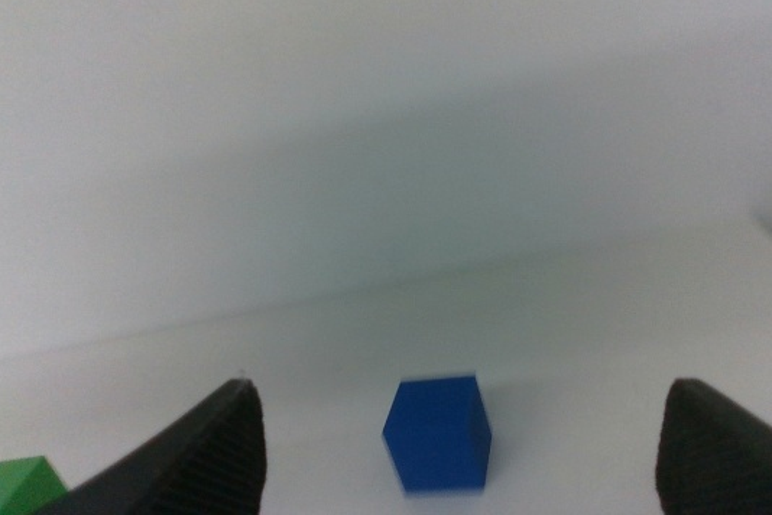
fingers -> the small matte blue cube: lateral, vertical, depth? [inches] Leave out the unit. Positive means left and up and forward.
Answer: [+0.1, -5.9, +8.3]
